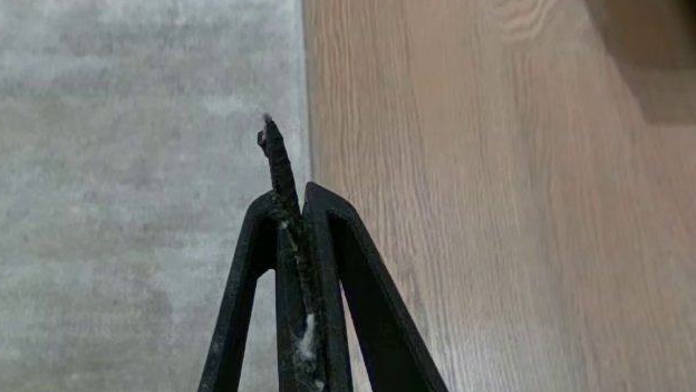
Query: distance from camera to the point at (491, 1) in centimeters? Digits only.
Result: 107.2
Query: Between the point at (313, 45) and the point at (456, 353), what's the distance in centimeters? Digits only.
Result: 45.2
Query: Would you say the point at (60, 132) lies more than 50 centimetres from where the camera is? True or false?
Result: true
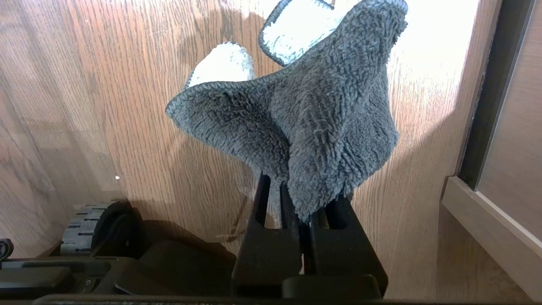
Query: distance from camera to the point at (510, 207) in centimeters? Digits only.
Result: 37.0
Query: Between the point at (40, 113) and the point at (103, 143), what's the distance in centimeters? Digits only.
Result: 11.4
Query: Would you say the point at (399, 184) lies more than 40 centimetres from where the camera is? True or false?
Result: true
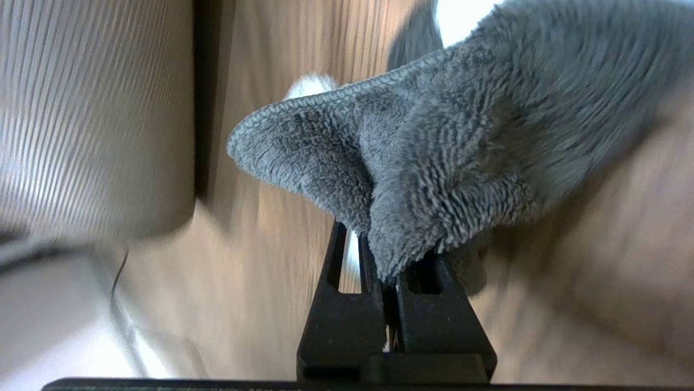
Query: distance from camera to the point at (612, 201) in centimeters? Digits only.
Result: 12.3
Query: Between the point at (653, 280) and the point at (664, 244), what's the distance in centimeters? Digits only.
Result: 1.7
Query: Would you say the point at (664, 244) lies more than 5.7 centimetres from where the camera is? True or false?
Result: true
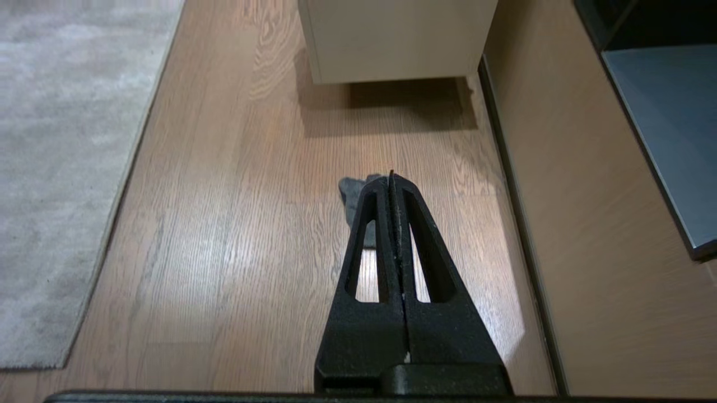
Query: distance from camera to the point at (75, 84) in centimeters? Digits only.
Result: 102.6
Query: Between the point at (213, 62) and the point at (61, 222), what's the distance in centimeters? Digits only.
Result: 57.1
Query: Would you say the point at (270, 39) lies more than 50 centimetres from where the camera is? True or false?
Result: true
